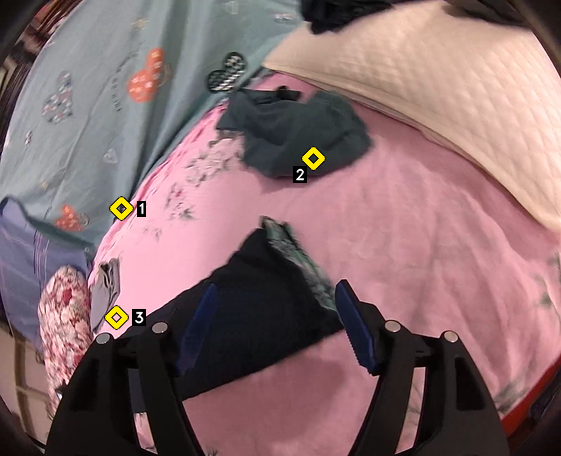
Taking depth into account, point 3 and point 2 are 58.9cm apart.
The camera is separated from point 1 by 58.4cm.
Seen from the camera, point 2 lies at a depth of 23.4cm.
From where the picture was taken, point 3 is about 41.3cm away.
